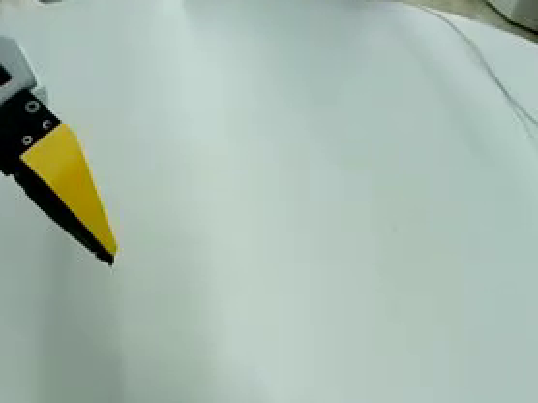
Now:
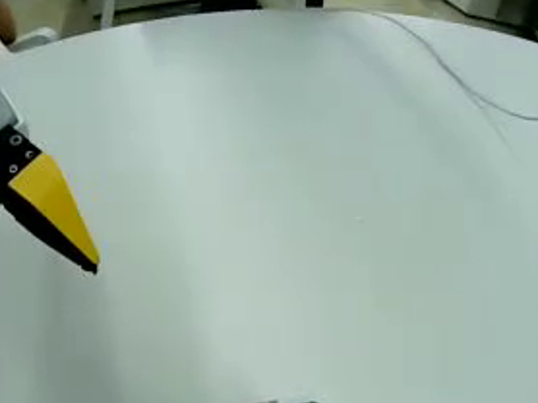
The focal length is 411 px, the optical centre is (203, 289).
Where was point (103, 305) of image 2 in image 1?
[114, 296]
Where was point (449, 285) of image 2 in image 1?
[474, 311]
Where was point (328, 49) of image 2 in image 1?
[374, 39]
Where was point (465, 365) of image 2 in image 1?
[478, 397]
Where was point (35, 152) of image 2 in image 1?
[53, 122]
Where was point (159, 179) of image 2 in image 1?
[185, 157]
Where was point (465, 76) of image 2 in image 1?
[510, 89]
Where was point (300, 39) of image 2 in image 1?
[346, 25]
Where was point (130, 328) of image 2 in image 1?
[139, 318]
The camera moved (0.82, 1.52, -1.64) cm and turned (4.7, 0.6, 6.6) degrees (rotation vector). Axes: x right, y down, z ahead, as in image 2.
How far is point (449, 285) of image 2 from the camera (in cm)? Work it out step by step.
Same point in image 1: (474, 311)
Lens distortion: too large to triangulate
Depth by eye ≈ 24.0 cm
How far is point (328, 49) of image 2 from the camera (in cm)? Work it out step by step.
Same point in image 1: (374, 39)
Lens distortion: too large to triangulate
Depth by eye ≈ 40.3 cm
